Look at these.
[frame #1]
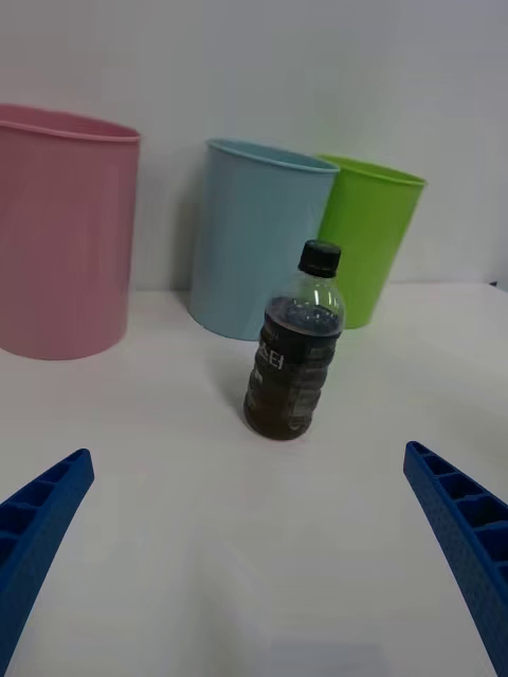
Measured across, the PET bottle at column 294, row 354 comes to 6.5 centimetres.
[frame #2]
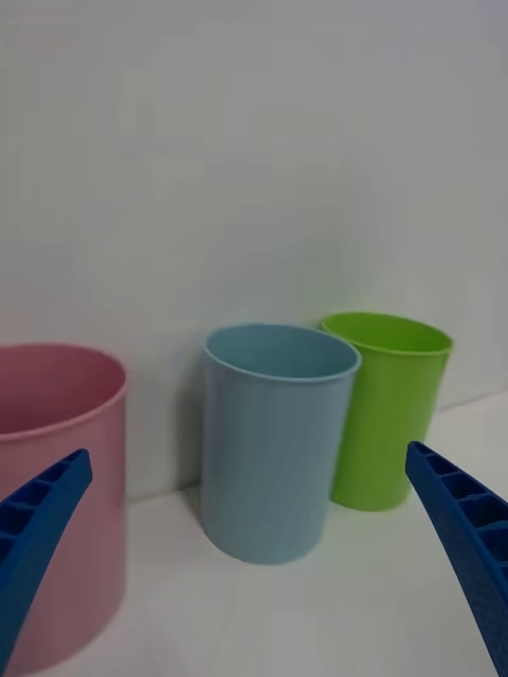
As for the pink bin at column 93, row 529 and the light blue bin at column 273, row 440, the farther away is the light blue bin.
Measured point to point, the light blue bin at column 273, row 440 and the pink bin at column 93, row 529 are 16.6 centimetres apart.
